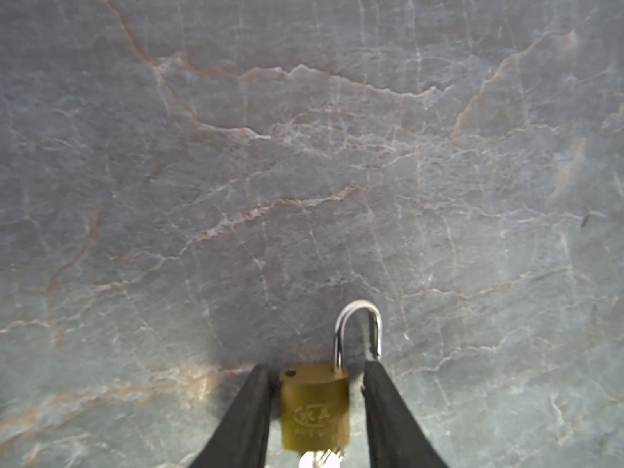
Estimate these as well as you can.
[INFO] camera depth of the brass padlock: 8.9 centimetres
